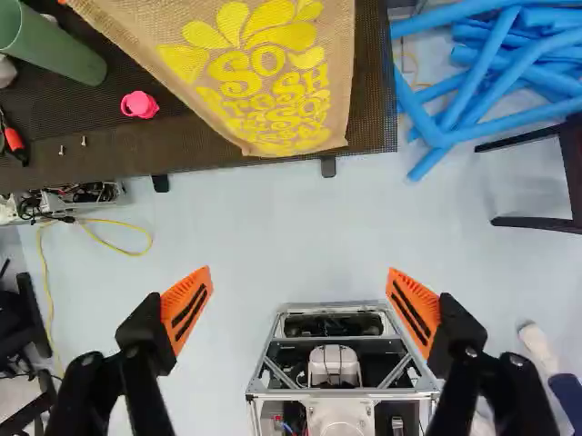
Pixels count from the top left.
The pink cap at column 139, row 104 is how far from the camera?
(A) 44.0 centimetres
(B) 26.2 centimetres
(A)
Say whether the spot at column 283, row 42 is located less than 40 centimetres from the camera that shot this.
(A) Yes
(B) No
(A)
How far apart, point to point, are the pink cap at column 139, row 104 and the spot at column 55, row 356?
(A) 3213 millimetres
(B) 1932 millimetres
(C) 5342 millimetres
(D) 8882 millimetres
(B)
